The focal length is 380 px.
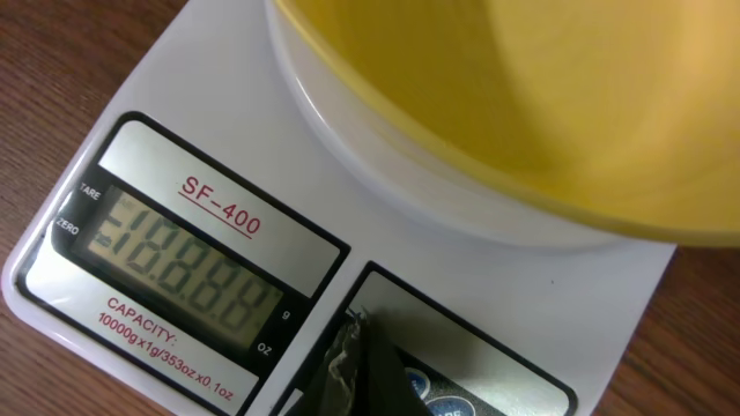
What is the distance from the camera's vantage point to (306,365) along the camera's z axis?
0.098 meters

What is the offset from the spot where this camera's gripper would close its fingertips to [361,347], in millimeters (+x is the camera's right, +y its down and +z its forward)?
(-1, -5, -18)

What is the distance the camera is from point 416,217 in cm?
9.3

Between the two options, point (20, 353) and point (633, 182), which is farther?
point (20, 353)

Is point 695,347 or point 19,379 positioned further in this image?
point 695,347

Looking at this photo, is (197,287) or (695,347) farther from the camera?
(695,347)

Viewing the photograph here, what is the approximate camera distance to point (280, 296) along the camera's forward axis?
0.097 m

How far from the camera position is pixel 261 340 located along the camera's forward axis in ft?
0.319

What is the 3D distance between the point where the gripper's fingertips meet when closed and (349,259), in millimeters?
21

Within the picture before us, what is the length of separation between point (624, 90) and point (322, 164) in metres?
0.076

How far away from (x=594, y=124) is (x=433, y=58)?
41 millimetres

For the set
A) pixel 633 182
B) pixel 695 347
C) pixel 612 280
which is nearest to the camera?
pixel 633 182

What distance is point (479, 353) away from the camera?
0.099 metres

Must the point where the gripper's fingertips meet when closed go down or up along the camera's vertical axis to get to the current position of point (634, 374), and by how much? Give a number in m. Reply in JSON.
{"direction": "down", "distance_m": 0.022}

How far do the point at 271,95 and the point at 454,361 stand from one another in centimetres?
8.5

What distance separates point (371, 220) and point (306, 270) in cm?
2.1

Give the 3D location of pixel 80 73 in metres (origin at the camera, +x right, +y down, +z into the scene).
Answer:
(-0.092, -0.043, 0.117)

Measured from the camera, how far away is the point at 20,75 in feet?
0.379

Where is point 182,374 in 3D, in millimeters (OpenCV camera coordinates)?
(-49, 43, 96)

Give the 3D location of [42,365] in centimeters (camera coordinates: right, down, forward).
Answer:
(-9.5, 4.6, 10.8)

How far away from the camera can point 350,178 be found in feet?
0.321

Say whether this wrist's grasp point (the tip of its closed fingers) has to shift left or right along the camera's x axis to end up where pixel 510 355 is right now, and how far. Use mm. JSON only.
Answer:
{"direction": "right", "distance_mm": 38}

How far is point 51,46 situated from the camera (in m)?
0.117

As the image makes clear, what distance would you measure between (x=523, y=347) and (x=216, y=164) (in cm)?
9.4

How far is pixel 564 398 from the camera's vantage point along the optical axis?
0.100 metres

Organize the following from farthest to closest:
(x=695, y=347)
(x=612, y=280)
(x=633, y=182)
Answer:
(x=695, y=347), (x=612, y=280), (x=633, y=182)

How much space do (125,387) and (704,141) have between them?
15.9 centimetres
